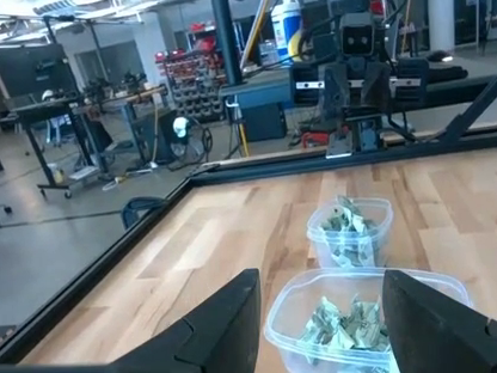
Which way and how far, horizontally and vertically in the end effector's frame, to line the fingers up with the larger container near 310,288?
right by 7 millimeters, down by 102 millimeters

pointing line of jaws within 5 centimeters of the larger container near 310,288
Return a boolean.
false

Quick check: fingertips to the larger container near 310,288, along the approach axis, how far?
175 millimeters

